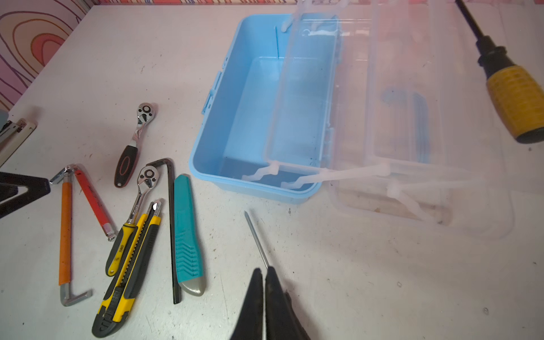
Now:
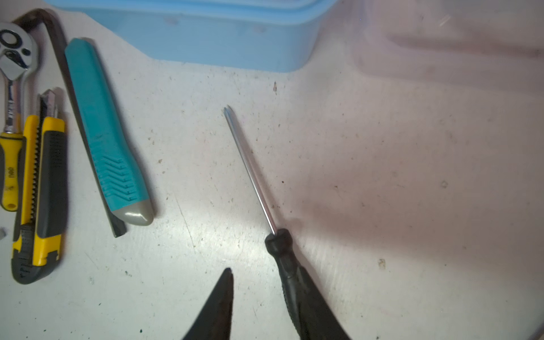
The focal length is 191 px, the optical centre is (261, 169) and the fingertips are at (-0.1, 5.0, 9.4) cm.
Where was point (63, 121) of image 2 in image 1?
[160, 218]
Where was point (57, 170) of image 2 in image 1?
[149, 249]
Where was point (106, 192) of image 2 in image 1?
[179, 268]
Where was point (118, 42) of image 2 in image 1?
[202, 178]
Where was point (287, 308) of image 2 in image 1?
out of view
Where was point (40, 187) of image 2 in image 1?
[136, 260]
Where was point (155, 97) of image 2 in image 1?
[219, 209]
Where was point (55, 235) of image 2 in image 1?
[132, 298]
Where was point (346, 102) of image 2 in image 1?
[331, 224]
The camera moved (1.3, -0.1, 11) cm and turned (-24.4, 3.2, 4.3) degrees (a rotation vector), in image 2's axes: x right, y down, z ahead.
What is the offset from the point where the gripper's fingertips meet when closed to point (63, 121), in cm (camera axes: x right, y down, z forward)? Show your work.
Match in image 1: (160, 218)
Lens distortion: small
With the camera's turn undone = (160, 218) rotated by (24.4, -3.2, -4.3) degrees = (150, 144)
Shift in x = 150 - 63 = 87 px
Pixels from centre = 150 - 261 = -111 px
Depth = (focal length · move right - pixels from centre · move ahead) / shift = (191 · 1.3 - (-111) · 11) / 87 = (248.3 - (-1221)) / 87 = 1469.3 / 87 = 16.9 cm
Right of the camera ≈ -17.5 cm
Down from the camera ≈ -4.0 cm
From the fingertips = (right, down, depth) - fingertips = (-17.5, -4.0, 16.9) - (-0.1, 5.0, 9.4) = (-17.4, -9.0, 7.5) cm
Would the fingertips close on that exact spot? no
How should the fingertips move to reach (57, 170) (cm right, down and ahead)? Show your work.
Match in image 1: (149, 249)
Lens distortion: small
With the camera's turn undone = (149, 249) rotated by (24.4, -3.2, -4.3) degrees = (148, 172)
Shift in x = 148 - 57 = 91 px
Pixels from centre = 148 - 261 = -113 px
Depth = (focal length · move right - pixels from centre · move ahead) / shift = (191 · 1.3 - (-113) · 11) / 91 = (248.3 - (-1243)) / 91 = 1491.3 / 91 = 16.4 cm
Right of the camera = (x - centre x) · depth / focal length = (57 - 261) · 16.4 / 191 = -17.5 cm
Down from the camera = (y - centre y) · depth / focal length = (170 - 169) · 16.4 / 191 = 0.1 cm
From the fingertips = (right, down, depth) - fingertips = (-17.5, 0.1, 16.4) - (-0.1, 5.0, 9.4) = (-17.4, -4.9, 7.0) cm
Would the fingertips close on that exact spot? no
